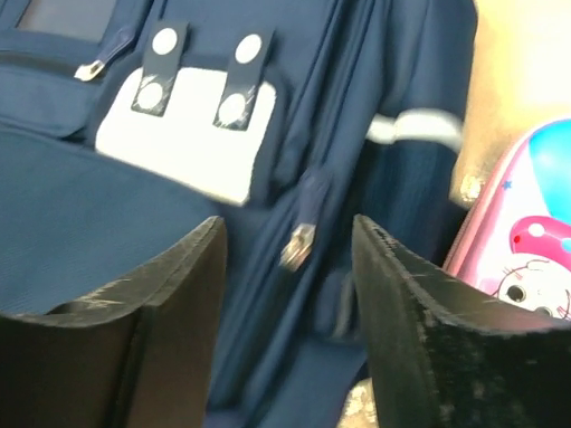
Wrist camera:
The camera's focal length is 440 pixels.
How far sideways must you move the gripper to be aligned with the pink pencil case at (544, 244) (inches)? 5 right
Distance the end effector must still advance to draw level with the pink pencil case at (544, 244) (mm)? 25
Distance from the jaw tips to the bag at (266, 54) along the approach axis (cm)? 11
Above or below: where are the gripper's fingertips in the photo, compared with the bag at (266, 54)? below
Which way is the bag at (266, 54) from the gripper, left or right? left
